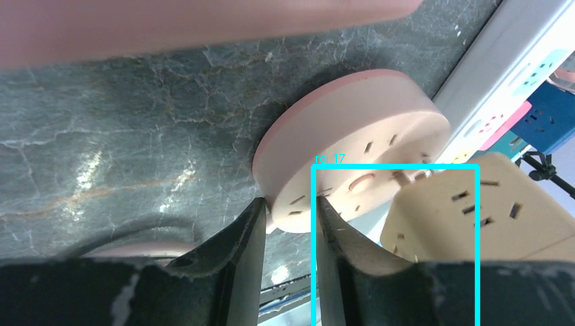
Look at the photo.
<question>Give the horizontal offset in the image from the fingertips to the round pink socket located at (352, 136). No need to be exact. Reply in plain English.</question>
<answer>Should be 0.03 m to the right.</answer>
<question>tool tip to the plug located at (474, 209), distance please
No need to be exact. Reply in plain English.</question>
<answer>approx 0.08 m</answer>
